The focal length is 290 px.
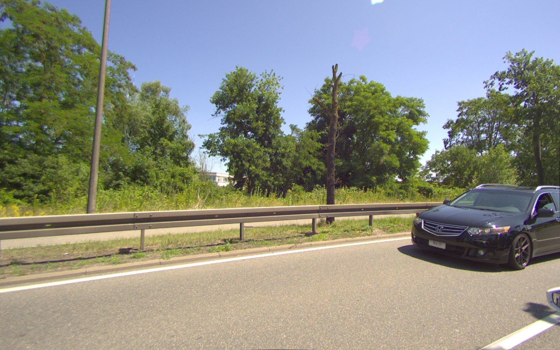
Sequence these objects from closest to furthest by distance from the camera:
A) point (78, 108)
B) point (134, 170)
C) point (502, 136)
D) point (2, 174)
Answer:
point (2, 174), point (78, 108), point (134, 170), point (502, 136)

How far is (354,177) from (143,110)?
19.2m

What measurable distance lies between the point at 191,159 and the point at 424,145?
22.2 meters

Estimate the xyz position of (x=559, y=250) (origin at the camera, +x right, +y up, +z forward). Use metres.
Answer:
(5.97, -1.51, 6.18)

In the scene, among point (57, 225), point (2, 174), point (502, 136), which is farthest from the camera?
point (502, 136)

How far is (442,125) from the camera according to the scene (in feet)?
135

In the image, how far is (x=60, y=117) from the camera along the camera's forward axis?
1505cm

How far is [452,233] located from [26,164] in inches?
684

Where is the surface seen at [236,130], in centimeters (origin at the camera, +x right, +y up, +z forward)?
(-330, 327, 2096)

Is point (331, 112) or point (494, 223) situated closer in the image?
point (494, 223)

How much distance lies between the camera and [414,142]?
79.1ft

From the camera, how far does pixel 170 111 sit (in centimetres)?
2796

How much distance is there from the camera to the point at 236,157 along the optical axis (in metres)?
19.0

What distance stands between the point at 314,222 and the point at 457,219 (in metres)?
3.86

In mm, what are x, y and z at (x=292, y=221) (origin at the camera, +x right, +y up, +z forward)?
(320, -1354, 9191)

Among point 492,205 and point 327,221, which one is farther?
point 327,221

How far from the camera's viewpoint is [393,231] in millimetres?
7498

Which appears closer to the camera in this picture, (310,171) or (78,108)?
(78,108)

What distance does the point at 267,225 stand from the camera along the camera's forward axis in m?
8.22

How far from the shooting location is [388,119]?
24175mm

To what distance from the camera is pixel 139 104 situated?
79.3ft

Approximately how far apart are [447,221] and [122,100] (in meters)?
20.2

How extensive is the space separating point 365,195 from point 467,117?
3182cm
